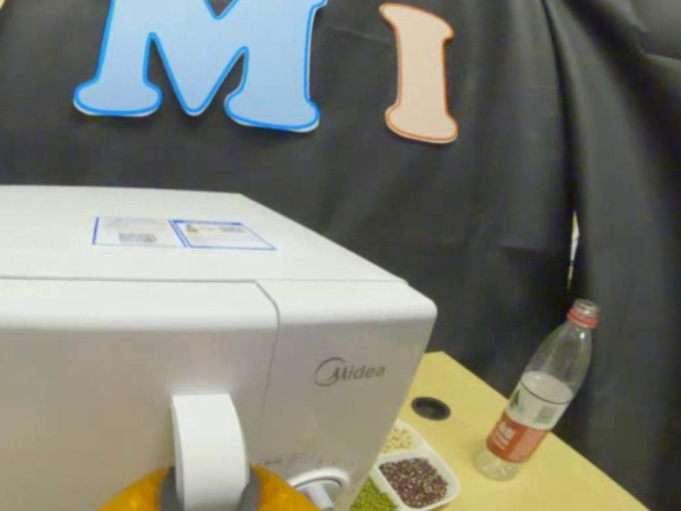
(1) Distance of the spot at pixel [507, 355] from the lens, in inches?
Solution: 36.5 in
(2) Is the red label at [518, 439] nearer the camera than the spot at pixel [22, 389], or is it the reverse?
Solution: the spot at pixel [22, 389]
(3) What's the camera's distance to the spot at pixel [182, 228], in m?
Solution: 0.209 m
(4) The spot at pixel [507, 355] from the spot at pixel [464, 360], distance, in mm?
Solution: 136 mm
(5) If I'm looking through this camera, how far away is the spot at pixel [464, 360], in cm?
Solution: 87.5 cm
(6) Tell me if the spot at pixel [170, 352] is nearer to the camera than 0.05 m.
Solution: nope
